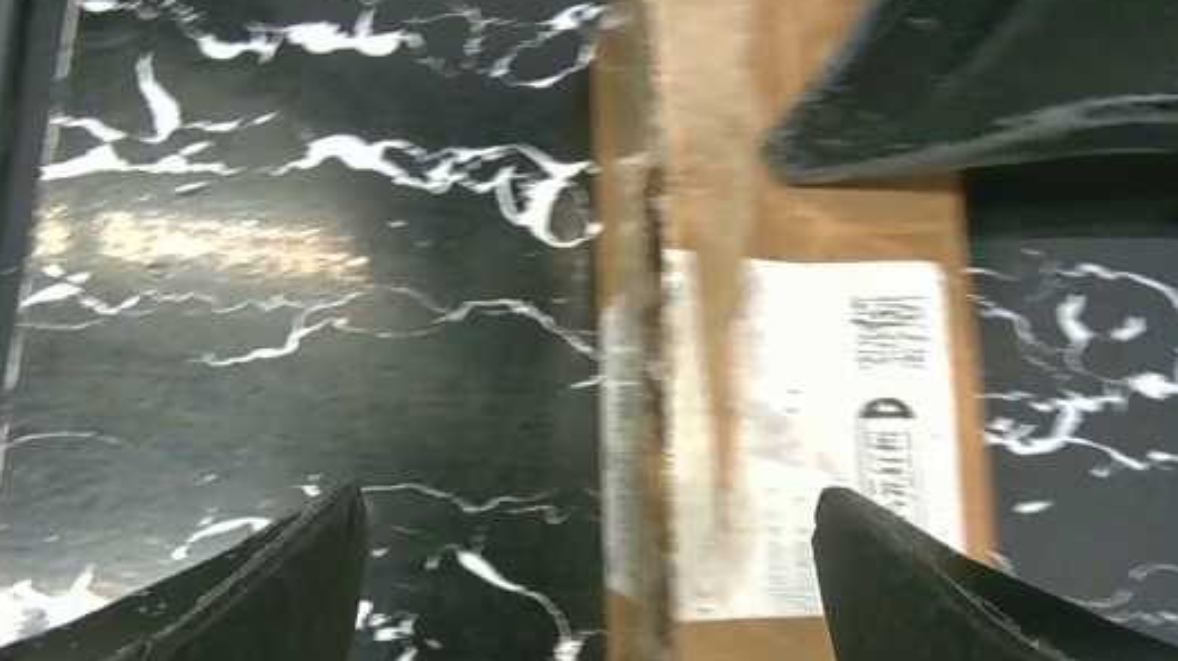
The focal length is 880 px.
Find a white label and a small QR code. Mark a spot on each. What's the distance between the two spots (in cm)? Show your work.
White label: at (841, 345), depth ≈ 18.8 cm
Small QR code: at (891, 324), depth ≈ 19.1 cm
Difference in the image plane ≈ 1.2 cm
Depth difference = 19.1 - 18.8 = 0.3 cm
Distance = √(difference in the image plane² + depth difference²) = √(1.2² + 0.3²) = 1.2 cm
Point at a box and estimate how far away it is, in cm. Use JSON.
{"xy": [785, 329], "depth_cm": 18.7}
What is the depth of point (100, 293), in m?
0.228
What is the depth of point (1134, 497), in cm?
27.9
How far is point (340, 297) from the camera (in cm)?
23.9
